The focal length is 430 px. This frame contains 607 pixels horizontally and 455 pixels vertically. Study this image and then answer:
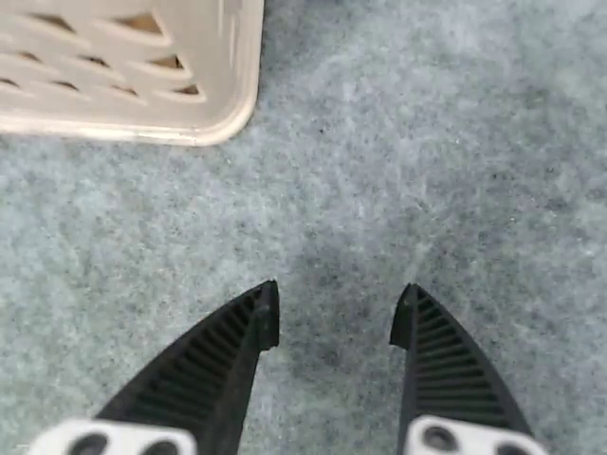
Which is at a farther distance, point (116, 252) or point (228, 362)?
point (116, 252)

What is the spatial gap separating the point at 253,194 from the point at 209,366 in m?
0.065

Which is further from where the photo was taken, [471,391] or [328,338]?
[328,338]

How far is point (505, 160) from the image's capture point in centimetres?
14.0

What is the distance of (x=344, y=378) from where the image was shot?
13.8 cm

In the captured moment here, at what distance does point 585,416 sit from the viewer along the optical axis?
0.133 metres

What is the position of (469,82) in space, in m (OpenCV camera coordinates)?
(0.056, -0.047, 0.143)

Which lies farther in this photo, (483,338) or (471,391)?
(483,338)

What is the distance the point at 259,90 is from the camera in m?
0.148

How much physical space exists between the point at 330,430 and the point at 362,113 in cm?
10.4

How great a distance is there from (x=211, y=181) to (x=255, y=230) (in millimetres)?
23

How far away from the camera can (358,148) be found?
0.473 feet

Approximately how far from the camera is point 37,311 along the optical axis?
145 millimetres

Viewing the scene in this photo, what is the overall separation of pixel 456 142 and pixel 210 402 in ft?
0.356

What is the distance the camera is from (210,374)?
0.093 meters

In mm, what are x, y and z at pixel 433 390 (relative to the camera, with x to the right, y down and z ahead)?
(27, 33, 86)

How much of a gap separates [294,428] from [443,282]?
6.7cm

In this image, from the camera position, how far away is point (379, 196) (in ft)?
0.467

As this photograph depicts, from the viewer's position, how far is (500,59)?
0.469ft

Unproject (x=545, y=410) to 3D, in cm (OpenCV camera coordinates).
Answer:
(7.7, 5.8, 13.4)

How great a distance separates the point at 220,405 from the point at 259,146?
0.087m
